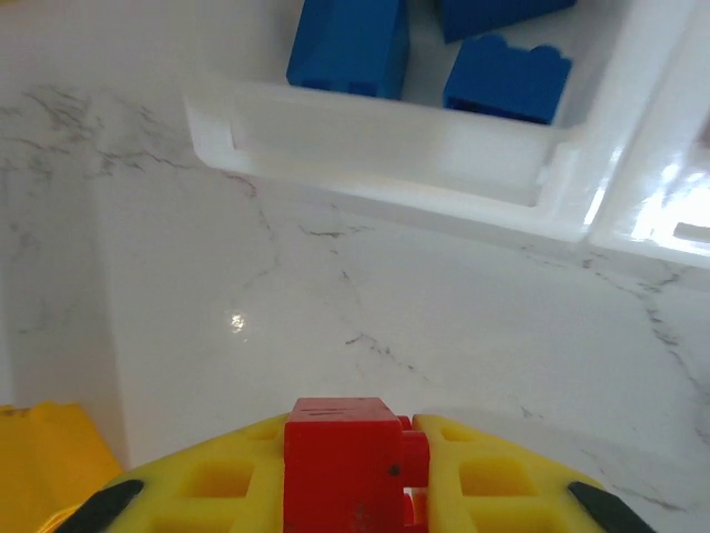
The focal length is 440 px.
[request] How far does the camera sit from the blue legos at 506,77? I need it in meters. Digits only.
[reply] 0.122
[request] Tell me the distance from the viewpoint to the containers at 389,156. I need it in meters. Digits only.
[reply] 0.120
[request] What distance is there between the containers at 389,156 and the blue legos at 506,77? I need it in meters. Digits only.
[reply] 0.040
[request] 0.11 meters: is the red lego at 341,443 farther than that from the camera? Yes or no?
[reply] no
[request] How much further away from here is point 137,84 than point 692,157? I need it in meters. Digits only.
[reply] 0.099
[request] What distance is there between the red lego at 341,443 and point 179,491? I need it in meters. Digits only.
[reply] 0.025
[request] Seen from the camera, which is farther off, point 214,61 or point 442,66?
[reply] point 442,66
